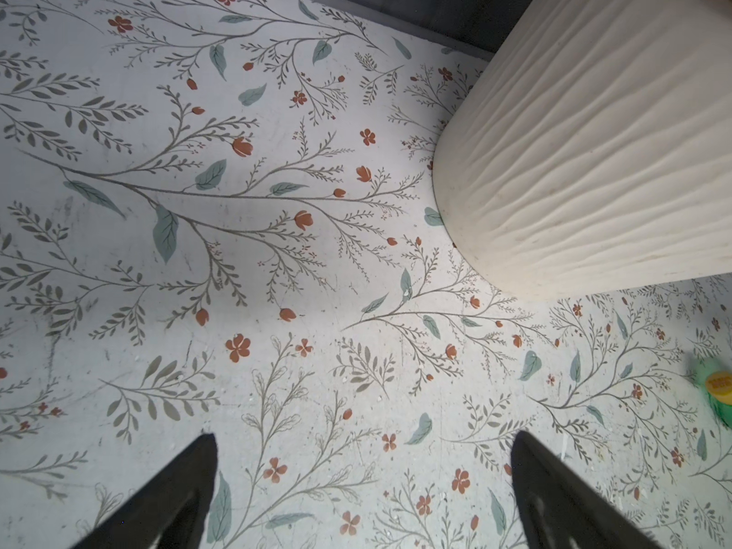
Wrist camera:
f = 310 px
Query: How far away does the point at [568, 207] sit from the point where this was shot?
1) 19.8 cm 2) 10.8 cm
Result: 1) 19.8 cm
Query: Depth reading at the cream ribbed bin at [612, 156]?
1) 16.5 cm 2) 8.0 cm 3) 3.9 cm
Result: 1) 16.5 cm
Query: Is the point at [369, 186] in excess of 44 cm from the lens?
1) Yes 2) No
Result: 2) No
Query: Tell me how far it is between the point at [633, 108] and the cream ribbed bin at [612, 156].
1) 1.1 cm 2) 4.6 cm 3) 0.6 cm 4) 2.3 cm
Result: 4) 2.3 cm
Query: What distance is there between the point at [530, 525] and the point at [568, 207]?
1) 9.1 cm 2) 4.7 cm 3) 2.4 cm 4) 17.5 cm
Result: 4) 17.5 cm
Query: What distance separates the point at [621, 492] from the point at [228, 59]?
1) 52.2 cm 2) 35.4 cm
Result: 1) 52.2 cm
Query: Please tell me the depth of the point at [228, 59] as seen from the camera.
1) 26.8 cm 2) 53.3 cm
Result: 1) 26.8 cm
